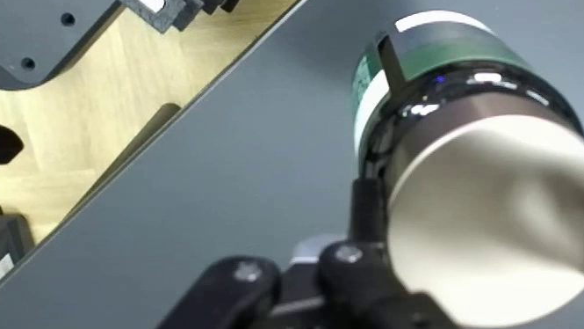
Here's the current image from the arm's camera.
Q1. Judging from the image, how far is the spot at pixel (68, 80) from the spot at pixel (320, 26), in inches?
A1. 35.8 inches.

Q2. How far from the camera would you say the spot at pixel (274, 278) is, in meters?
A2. 0.116 meters.

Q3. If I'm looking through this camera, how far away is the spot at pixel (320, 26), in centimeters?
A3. 33.1 centimeters.

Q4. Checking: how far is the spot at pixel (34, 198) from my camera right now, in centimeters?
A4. 122.4 centimeters.

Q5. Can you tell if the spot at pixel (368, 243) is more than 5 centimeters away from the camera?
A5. Yep.

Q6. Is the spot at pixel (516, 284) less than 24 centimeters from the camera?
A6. Yep.

